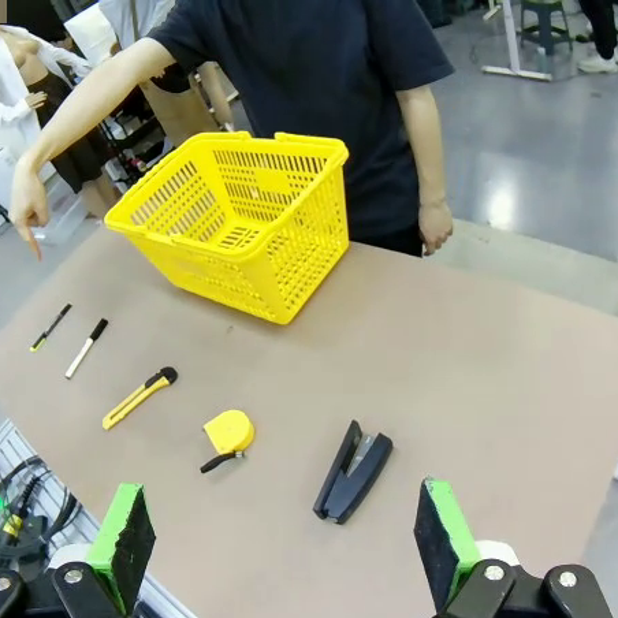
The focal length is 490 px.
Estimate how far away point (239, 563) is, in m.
0.542
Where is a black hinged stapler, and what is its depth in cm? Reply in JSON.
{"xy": [361, 458], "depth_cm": 55.8}
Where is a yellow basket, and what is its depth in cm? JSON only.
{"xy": [239, 218], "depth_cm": 94.5}
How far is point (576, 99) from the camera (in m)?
2.416
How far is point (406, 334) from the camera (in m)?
0.666
